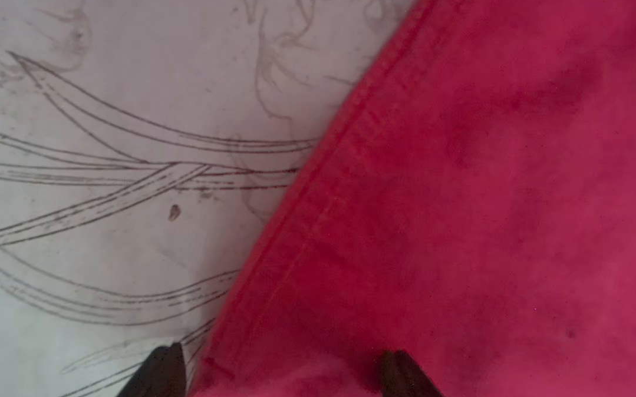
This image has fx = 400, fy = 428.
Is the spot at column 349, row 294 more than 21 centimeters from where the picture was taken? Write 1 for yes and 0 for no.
0
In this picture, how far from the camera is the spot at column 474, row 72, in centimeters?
9.5 centimeters.
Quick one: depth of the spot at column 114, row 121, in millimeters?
91 millimeters.
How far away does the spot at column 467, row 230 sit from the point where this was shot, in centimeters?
10.6 centimeters.
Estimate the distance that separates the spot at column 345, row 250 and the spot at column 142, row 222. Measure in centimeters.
5.2 centimeters.
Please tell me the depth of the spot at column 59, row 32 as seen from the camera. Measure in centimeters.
8.4 centimeters.
